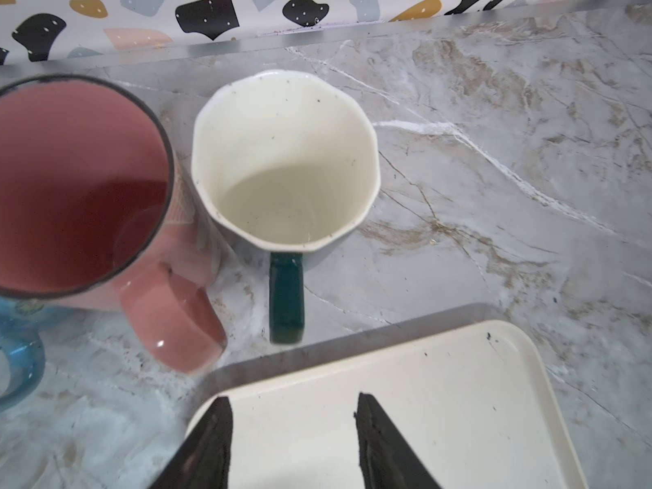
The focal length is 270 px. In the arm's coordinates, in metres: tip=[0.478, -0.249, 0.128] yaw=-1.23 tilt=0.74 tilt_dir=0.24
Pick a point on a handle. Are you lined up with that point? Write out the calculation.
Handle: pixel (286, 280)
Spot straight below the gripper: (280, 376)
Offset right in the image ≈ -0.003 m
Offset up in the image ≈ 0.047 m
Image right, in the arm's axes = (cos(yaw), sin(yaw)) = (cos(-1.23), sin(-1.23)) = (0.334, -0.942)
Image up, in the arm's axes = (-sin(yaw), cos(yaw)) = (0.942, 0.334)
Move = offset right × image right + offset up × image up = -0.003 × (0.334, -0.942) + 0.047 × (0.942, 0.334) = (0.043, 0.019) m
Target = tip + move = (0.478, -0.249) + (0.043, 0.019) = (0.521, -0.230) m
Distance to move = √(0.043² + 0.019²) = 0.047 m
Lined up (within 0.02 m)? 0.047 ≥ 0.02, so no
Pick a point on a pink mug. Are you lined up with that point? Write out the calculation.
Pink mug: pixel (63, 187)
Spot straight below the gripper: (280, 376)
Offset right in the image ≈ -0.113 m
Offset up in the image ≈ 0.093 m
Image right, in the arm's axes = (cos(yaw), sin(yaw)) = (cos(-1.23), sin(-1.23)) = (0.334, -0.942)
Image up, in the arm's axes = (-sin(yaw), cos(yaw)) = (0.942, 0.334)
Move = offset right × image right + offset up × image up = -0.113 × (0.334, -0.942) + 0.093 × (0.942, 0.334) = (0.050, 0.138) m
Target = tip + move = (0.478, -0.249) + (0.050, 0.138) = (0.528, -0.111) m
Distance to move = √(0.050² + 0.138²) = 0.147 m
Lined up (within 0.02 m)? 0.147 ≥ 0.02, so no
